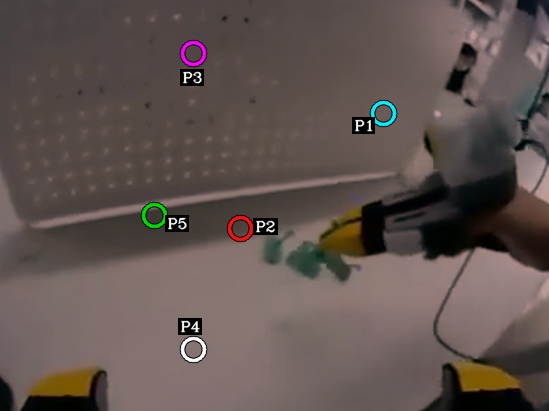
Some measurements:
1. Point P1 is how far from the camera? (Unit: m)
0.51
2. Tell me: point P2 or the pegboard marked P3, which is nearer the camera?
pegboard marked P3
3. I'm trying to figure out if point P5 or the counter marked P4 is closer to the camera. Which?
counter marked P4
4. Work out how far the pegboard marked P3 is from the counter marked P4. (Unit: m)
0.31
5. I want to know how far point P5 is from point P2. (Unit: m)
0.12
